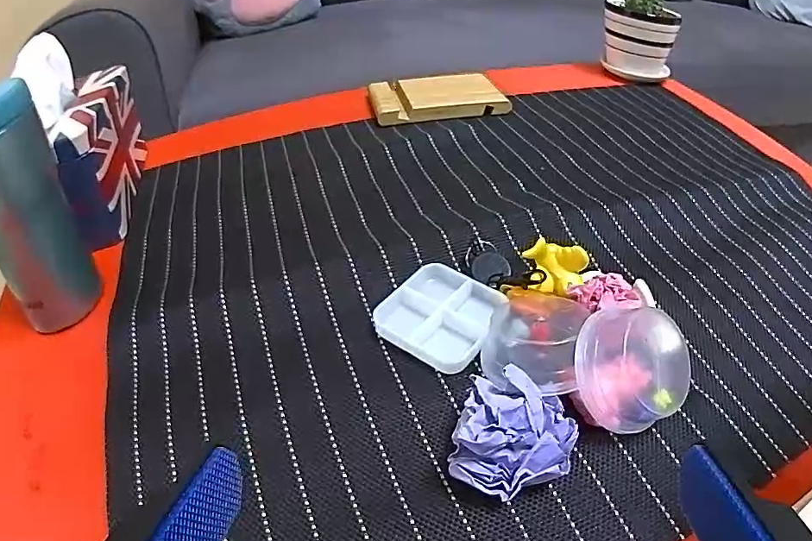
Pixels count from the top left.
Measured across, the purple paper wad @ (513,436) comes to 1.8 inches.
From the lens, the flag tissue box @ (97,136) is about 11.9 inches away.
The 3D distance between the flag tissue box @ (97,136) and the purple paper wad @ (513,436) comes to 13.5 inches.
